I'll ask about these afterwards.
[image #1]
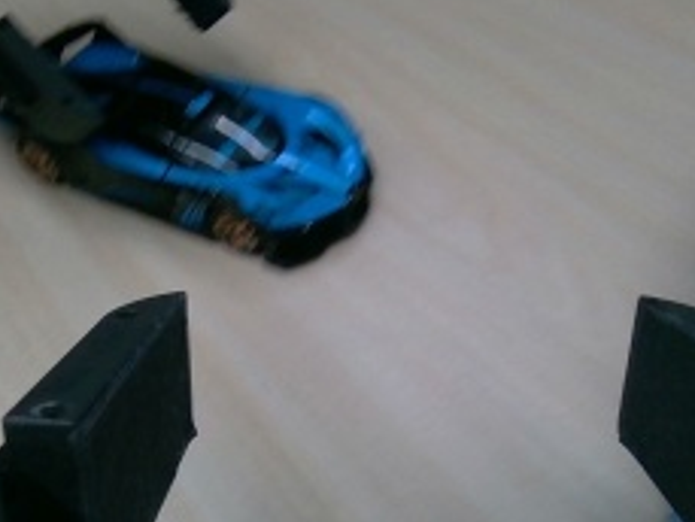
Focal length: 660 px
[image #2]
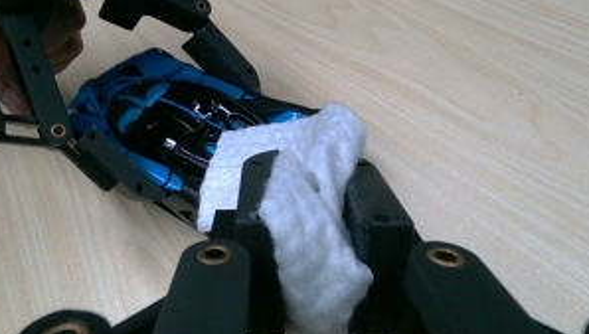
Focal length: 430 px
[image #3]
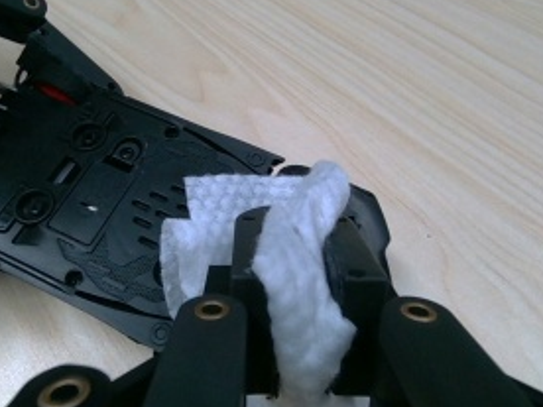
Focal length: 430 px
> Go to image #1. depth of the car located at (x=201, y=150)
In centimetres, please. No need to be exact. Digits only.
24
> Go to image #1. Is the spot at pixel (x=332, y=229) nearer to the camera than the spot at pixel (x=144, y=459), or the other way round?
spot at pixel (x=144, y=459)
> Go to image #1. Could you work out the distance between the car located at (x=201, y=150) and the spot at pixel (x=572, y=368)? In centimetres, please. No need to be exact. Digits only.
14
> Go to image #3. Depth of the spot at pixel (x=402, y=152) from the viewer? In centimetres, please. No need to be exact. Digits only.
18
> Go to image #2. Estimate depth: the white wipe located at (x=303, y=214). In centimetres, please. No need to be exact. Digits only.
8
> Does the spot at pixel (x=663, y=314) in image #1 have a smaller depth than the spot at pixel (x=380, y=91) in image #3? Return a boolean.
True
